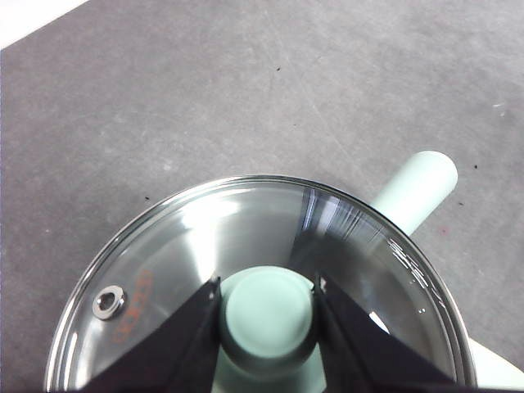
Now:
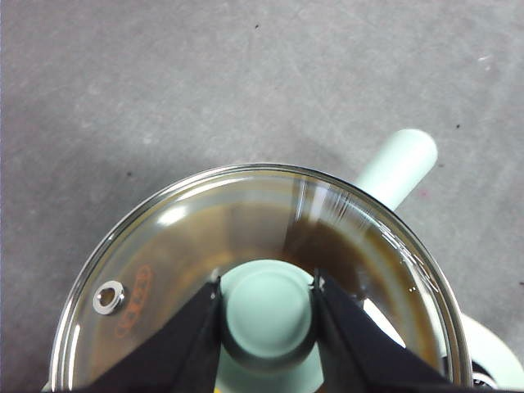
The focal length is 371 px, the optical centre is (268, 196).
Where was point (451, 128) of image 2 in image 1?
[469, 168]
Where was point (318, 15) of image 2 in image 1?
[336, 61]
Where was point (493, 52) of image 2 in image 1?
[507, 100]
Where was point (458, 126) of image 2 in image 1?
[475, 167]
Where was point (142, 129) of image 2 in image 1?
[163, 156]
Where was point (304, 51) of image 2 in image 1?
[322, 93]
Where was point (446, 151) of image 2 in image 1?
[465, 190]
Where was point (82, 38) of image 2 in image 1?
[113, 72]
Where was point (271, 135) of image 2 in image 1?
[289, 167]
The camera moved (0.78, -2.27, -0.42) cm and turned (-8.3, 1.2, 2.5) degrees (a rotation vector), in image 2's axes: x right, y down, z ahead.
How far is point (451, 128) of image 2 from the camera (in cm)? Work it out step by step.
Same point in image 1: (469, 168)
Lens distortion: small
Corrected for the turn = (469, 168) rotated by (8.3, -1.2, -2.5) degrees = (461, 105)
Disparity in y = 105 - 128 = -23 px
Pixels from centre = 105 - 196 = -91 px
Depth = (focal length * move down - pixels from centre * move ahead) / disparity = (371 * (-2.27) - (-91) * (-0.42)) / (-23) = (-842.17 - 38.22) / (-23) = -880.39 / (-23) = 38.3 cm
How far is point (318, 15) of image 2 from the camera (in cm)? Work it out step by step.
Same point in image 1: (336, 61)
Lens distortion: small
Corrected for the turn = (336, 61) rotated by (8.3, -1.2, -2.5) degrees = (325, -6)
Disparity in y = -6 - 15 = -21 px
Pixels from centre = -6 - 196 = -202 px
Depth = (focal length * move down - pixels from centre * move ahead) / disparity = (371 * (-2.27) - (-202) * (-0.42)) / (-21) = (-842.17 - 84.84) / (-21) = -927.01 / (-21) = 44.1 cm
